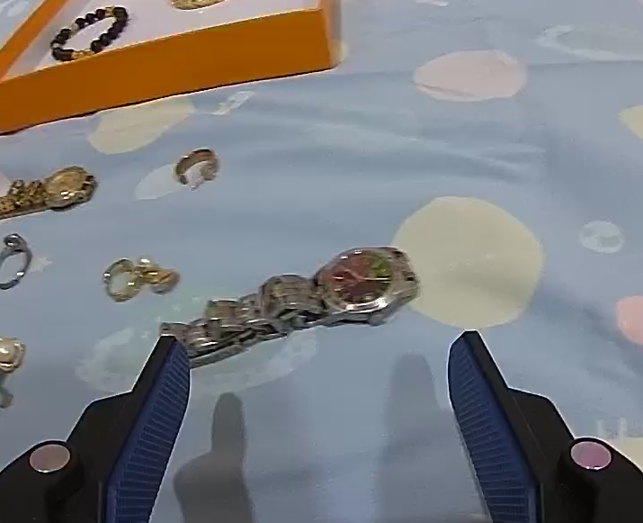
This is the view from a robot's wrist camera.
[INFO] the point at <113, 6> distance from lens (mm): 348
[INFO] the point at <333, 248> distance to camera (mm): 174
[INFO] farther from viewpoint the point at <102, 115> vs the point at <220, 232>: point at <102, 115>
